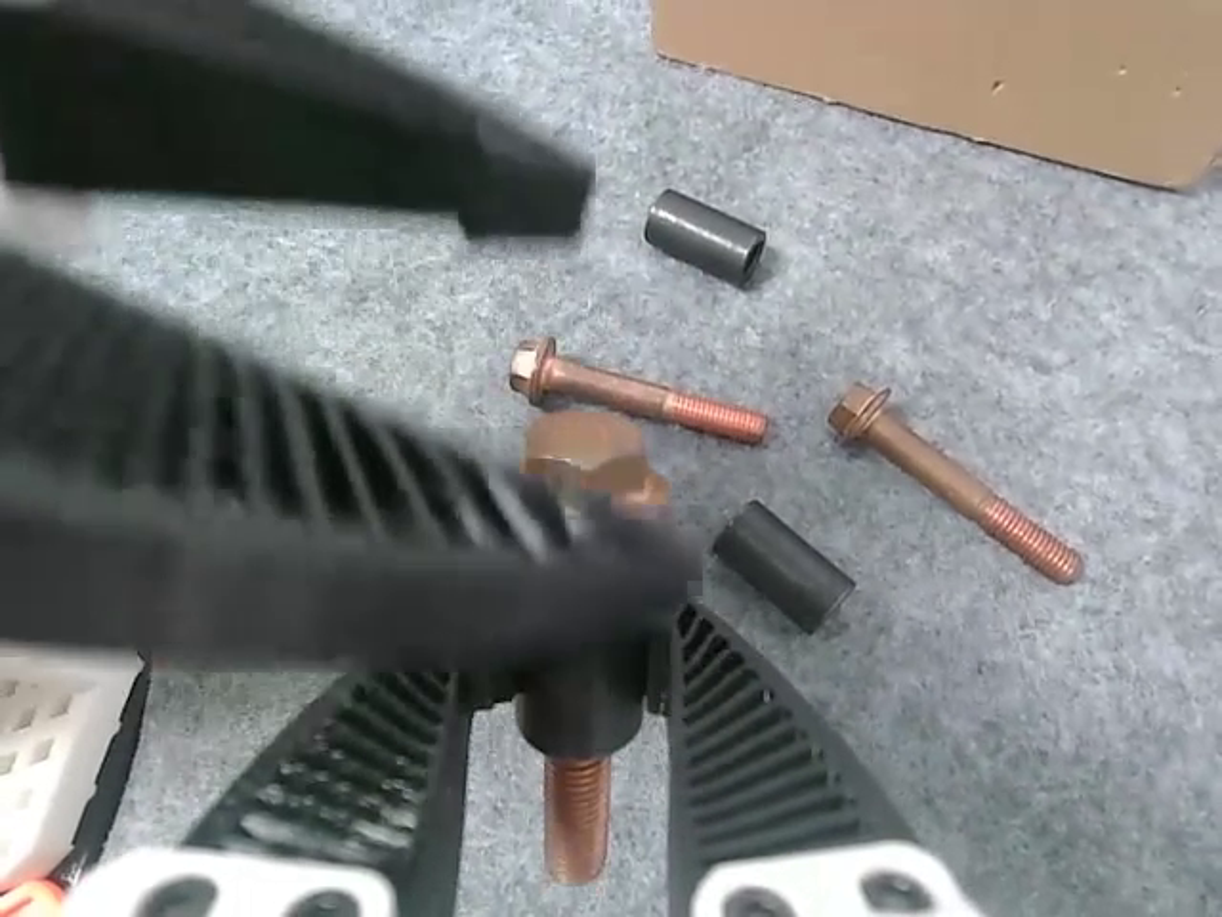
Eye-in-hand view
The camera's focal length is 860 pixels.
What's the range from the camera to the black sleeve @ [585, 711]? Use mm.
117mm
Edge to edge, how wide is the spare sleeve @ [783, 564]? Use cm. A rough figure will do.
2cm
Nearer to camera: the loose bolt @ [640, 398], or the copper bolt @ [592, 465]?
the copper bolt
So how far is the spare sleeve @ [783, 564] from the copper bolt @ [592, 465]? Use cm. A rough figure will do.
13cm
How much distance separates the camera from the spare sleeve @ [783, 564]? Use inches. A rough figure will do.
9in
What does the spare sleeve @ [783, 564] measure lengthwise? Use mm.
34mm
